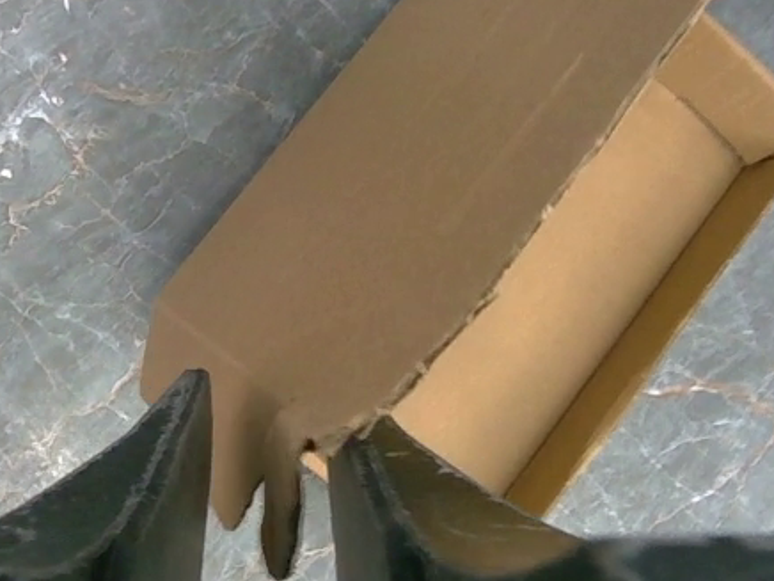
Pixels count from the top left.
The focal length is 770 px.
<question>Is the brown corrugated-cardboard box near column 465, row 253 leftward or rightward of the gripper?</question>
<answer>Right</answer>
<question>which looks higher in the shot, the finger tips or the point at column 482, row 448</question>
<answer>The finger tips</answer>
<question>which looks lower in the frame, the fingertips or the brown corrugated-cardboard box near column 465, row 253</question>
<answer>The fingertips</answer>
